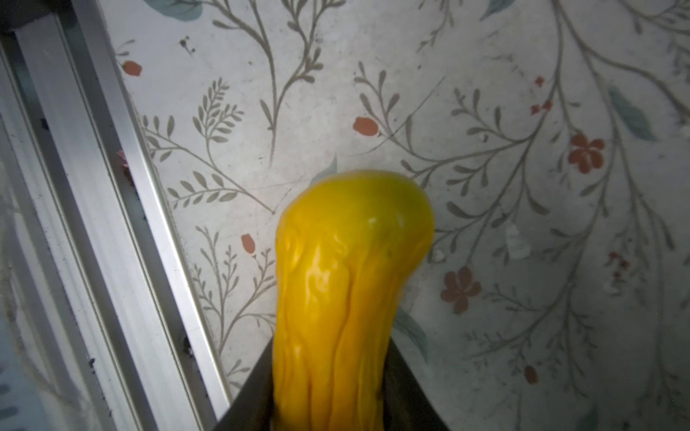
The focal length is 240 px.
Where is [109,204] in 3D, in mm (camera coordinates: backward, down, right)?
(-112, -2, -103)

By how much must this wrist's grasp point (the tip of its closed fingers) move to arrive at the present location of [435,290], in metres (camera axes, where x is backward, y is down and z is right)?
(-0.012, -0.017, 0.046)

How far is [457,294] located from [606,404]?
3.16 inches

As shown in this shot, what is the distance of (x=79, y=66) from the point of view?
0.358ft

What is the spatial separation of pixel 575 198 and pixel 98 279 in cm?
21.8

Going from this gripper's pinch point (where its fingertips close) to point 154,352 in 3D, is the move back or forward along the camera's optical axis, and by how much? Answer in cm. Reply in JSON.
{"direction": "forward", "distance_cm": 2.1}

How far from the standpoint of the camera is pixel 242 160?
0.107 meters

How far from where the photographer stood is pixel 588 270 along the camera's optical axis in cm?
10.4

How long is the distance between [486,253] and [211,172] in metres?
0.125

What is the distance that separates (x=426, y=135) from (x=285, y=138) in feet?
0.198

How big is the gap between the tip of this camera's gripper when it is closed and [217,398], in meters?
0.067

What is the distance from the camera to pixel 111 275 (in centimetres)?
11.4

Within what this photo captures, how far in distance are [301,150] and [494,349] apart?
11.9 centimetres

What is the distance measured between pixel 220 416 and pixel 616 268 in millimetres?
189

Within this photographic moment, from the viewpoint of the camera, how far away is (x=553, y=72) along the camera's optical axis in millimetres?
99

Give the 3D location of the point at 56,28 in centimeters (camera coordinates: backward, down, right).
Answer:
(-10.8, -7.6, -12.4)

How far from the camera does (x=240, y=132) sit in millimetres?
106

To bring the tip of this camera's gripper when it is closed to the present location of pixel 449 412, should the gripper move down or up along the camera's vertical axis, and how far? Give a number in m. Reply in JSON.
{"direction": "down", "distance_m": 0.036}

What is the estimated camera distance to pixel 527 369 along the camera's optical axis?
10.7 cm

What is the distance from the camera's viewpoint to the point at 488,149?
0.335 feet

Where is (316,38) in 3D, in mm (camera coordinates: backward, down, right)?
(-102, -68, -7)

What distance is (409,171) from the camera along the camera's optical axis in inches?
4.09
